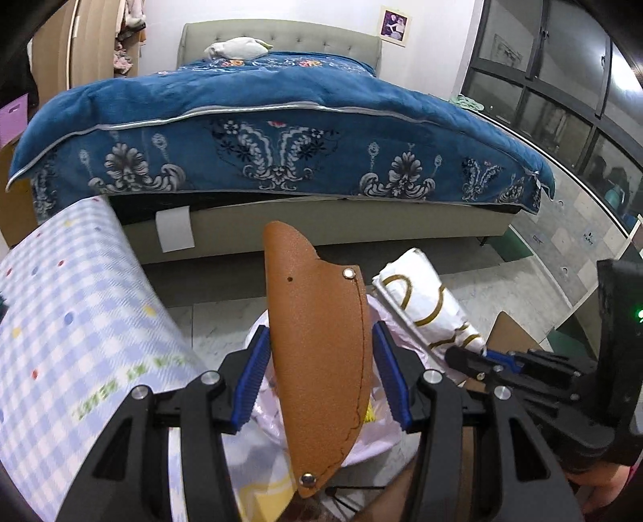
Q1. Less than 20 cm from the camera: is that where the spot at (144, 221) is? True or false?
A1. False.

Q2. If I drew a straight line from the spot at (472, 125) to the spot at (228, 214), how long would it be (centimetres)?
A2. The distance is about 64.7 cm.

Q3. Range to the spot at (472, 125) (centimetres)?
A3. Its depth is about 46.7 cm.

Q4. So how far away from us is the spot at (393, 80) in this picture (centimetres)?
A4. Roughly 199.4 cm.

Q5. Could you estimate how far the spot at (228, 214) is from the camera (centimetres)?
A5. That's 51.8 cm.

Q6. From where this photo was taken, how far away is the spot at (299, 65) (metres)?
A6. Close to 1.343 m.

